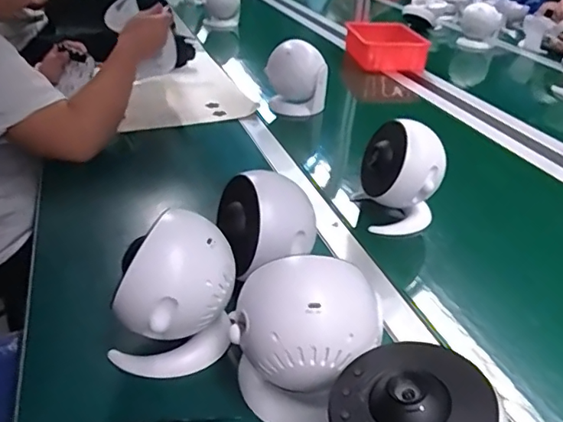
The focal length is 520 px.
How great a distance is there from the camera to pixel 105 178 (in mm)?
856

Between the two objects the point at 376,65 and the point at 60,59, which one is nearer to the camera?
the point at 60,59

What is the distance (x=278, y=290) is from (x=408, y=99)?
1.079 metres

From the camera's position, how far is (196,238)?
441mm

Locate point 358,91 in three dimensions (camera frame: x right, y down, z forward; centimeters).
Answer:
(21.1, -32.8, 141.8)

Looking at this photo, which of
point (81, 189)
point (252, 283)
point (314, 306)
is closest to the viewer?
point (314, 306)

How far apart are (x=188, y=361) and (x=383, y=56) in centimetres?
107.0

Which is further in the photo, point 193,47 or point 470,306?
point 470,306

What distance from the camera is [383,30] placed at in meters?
1.406

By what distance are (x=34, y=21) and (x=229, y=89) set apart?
1282mm

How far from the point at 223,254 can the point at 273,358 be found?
0.111 meters

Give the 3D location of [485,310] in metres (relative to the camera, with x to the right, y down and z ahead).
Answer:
(0.621, 0.304, 1.576)

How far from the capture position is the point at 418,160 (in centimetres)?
65.3

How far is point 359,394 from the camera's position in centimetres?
34.9

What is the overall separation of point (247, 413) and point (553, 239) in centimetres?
132.2

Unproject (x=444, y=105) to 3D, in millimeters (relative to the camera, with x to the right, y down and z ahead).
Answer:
(443, -285, 1403)

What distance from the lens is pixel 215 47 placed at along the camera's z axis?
1744 millimetres

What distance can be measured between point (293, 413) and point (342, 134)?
1.390 m

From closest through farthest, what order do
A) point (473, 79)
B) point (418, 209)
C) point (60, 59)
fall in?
point (418, 209), point (60, 59), point (473, 79)

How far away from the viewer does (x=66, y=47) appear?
3.289 ft

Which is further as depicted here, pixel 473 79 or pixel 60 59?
pixel 473 79

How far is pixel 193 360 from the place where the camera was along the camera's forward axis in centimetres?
47.9

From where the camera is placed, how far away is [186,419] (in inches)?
16.82
